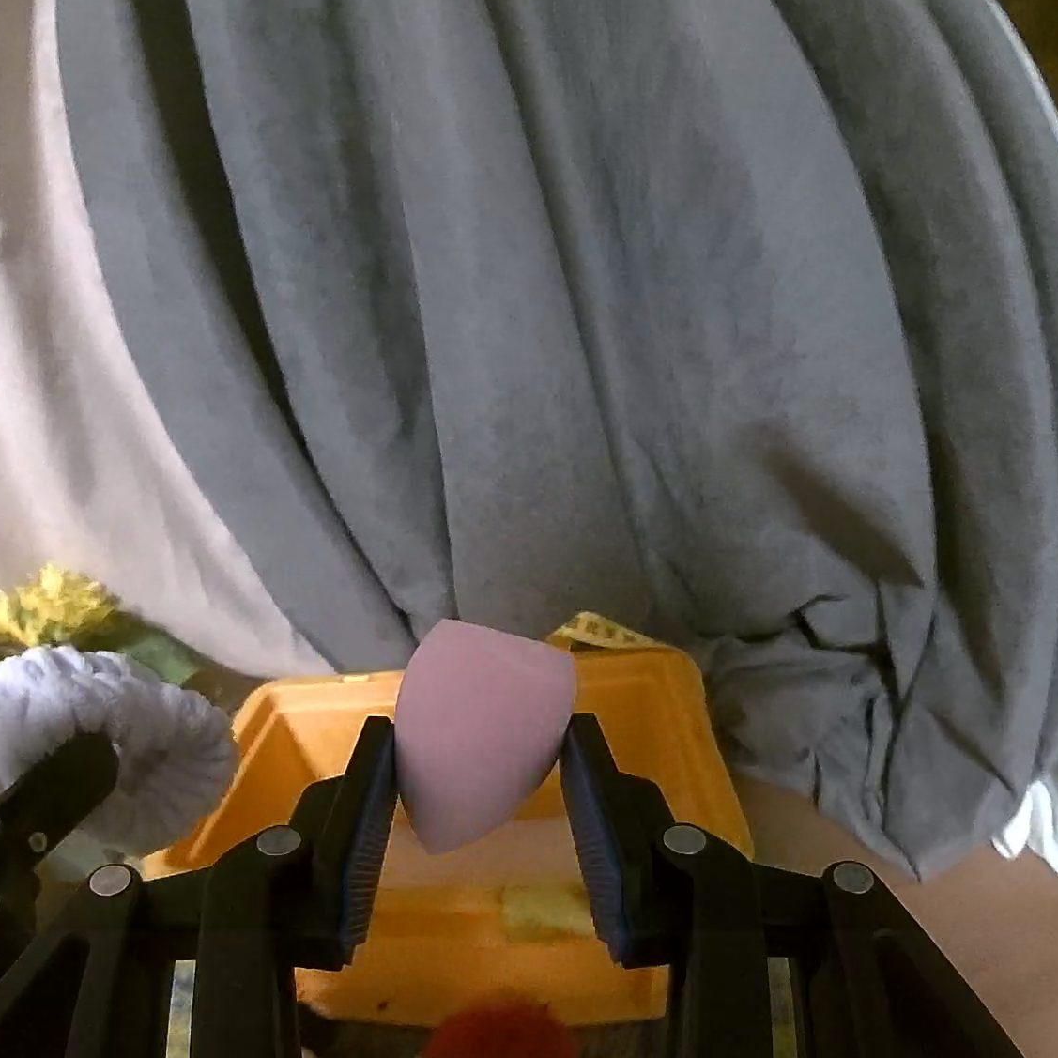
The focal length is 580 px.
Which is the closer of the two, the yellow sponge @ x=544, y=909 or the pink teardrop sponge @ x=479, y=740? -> The pink teardrop sponge.
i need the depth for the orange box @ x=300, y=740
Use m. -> 0.40 m.
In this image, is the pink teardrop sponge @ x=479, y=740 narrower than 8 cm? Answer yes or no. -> Yes.
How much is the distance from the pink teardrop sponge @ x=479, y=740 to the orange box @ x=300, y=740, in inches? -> 13 in.
